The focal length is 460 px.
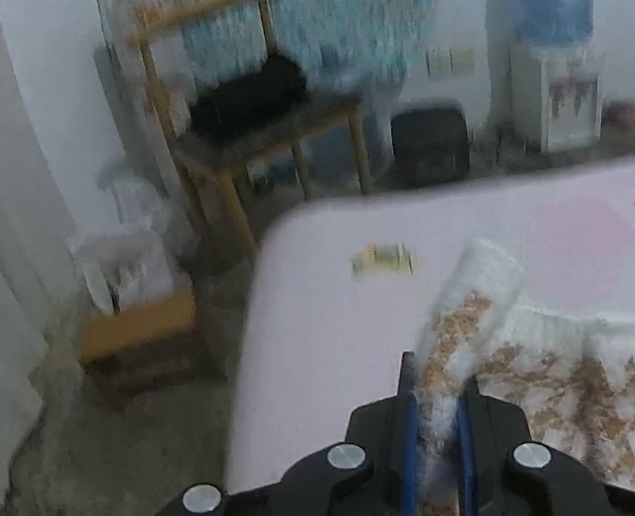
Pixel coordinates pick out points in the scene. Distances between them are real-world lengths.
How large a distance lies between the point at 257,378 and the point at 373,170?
1302 millimetres

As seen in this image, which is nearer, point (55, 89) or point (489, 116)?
point (55, 89)

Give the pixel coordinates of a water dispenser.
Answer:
[552,52]

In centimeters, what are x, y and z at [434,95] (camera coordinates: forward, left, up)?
(155.2, -40.3, 58.8)

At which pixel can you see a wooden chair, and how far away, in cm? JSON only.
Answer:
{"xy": [332, 110], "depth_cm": 98.0}

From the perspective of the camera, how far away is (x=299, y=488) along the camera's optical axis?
2.86 inches

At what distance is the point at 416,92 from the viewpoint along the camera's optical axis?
1546mm

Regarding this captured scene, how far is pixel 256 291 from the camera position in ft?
1.407

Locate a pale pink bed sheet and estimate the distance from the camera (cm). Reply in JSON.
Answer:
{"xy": [504, 232], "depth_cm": 39.7}

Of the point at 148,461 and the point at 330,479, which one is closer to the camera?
the point at 330,479

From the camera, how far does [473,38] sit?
1.425 metres

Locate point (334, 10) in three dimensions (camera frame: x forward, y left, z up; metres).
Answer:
(1.386, -0.019, 0.813)

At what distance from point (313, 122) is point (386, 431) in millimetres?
932

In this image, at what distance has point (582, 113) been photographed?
4.463 ft

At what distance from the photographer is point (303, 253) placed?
0.437m

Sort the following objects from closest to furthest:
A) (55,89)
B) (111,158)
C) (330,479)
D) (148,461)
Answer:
(330,479) < (148,461) < (55,89) < (111,158)

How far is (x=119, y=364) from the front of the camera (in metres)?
0.989

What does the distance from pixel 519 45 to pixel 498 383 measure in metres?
1.564

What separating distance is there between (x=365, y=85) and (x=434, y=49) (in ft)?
0.903

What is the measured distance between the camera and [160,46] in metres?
1.281
